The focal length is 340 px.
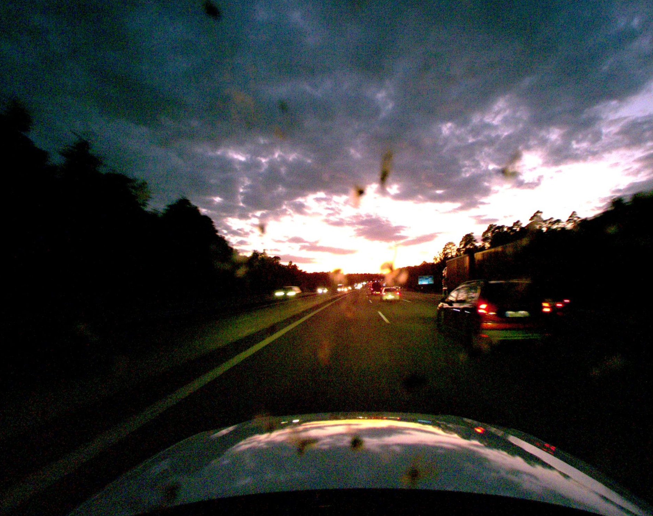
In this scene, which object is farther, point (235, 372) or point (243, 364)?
point (243, 364)

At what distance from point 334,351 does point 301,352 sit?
2.63 feet

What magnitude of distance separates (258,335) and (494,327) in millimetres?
7374

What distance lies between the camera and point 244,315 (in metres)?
11.2

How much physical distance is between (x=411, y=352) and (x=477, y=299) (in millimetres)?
1968

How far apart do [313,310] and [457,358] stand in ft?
52.9

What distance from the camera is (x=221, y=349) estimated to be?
8636 millimetres

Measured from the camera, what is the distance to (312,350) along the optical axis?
813 cm

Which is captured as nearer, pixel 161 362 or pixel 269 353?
pixel 161 362

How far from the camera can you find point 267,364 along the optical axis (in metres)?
6.83

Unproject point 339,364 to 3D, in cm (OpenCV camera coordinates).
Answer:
(26, 209, 656)

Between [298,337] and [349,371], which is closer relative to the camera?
[349,371]

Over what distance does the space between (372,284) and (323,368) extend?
58.7 meters

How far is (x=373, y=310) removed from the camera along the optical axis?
22334mm

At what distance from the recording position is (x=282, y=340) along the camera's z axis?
9.89 m

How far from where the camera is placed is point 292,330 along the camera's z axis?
12328mm

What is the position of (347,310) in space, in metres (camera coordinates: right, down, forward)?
(1.45, 3.49, 22.64)

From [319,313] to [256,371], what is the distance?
47.2ft

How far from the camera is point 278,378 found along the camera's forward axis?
18.7 ft

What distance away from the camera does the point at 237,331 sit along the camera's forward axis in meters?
10.3

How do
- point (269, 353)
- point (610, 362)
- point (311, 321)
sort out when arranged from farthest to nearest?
point (311, 321) → point (269, 353) → point (610, 362)

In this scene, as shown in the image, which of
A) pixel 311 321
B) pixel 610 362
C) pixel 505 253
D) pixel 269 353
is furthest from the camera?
pixel 505 253

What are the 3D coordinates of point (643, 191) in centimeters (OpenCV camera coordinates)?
(4862, -1024, 4913)
